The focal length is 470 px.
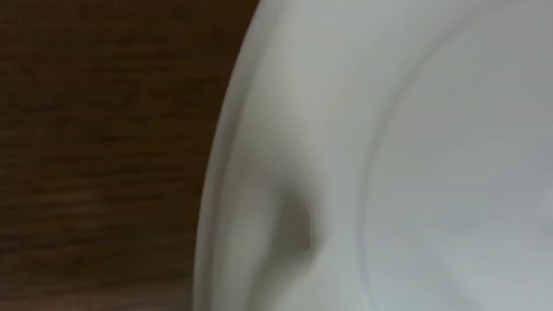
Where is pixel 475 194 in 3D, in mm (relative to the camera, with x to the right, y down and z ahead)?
(48, 9, 111)

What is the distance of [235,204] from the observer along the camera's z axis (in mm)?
100

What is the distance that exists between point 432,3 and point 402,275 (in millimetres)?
61

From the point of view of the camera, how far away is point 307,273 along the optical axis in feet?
0.335

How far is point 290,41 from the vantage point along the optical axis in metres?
0.097

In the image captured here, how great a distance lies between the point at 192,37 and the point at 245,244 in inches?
1.78

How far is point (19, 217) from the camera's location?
3.88 inches

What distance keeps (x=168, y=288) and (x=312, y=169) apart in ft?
0.143

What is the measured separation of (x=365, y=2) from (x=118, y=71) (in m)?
0.052

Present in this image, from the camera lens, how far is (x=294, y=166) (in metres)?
0.099

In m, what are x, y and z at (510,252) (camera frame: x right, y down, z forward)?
(0.059, 0.025, 0.116)

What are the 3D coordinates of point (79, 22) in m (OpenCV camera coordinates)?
(-0.039, -0.026, 0.097)

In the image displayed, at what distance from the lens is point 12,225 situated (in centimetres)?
9.9

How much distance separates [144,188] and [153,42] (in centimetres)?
3.1

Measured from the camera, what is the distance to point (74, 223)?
101mm

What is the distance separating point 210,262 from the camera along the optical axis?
103 millimetres

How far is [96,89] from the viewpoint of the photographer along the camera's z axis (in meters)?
0.099
